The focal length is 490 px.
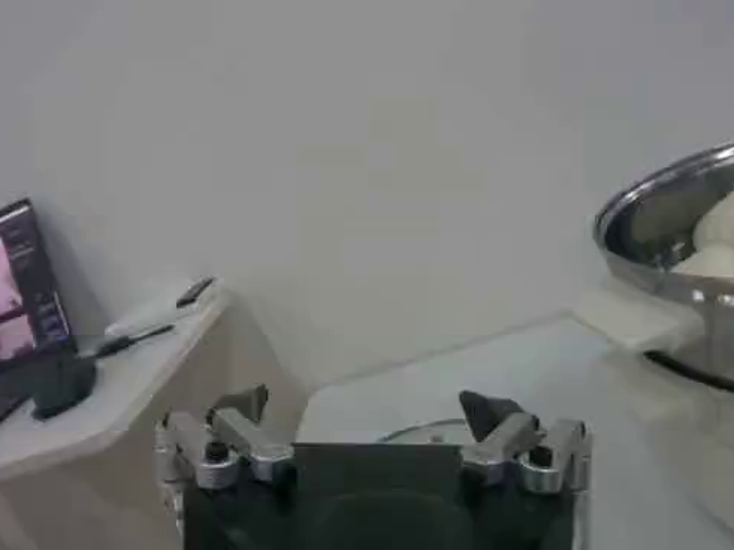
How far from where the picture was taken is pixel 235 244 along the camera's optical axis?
0.747 meters

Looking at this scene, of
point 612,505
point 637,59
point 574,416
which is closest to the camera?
point 612,505

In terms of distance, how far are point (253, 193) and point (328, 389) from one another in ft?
1.091

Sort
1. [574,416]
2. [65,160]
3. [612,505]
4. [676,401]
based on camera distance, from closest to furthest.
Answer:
[676,401]
[612,505]
[574,416]
[65,160]

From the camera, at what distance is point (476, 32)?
61.7cm

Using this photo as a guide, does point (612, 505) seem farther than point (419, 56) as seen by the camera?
No

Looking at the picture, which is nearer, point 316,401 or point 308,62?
point 308,62

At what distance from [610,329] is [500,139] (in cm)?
40.5

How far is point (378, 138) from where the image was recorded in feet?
2.212

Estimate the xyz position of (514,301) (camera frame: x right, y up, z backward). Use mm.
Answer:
(213, -38, -726)

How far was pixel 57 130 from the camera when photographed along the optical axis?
0.721 m

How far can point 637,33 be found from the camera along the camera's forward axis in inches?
23.40

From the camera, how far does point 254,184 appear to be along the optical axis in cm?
71.5

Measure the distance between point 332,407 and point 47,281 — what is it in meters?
0.490

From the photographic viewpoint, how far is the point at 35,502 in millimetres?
945

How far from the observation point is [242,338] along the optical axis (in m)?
0.798

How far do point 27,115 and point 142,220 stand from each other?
0.758 feet

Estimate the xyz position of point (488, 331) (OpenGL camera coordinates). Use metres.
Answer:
(0.179, -0.084, -0.745)

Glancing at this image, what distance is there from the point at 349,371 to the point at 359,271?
171mm

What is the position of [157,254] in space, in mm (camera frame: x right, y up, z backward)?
(-333, 32, -766)

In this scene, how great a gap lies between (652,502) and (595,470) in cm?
5.5

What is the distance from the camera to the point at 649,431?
0.484 metres
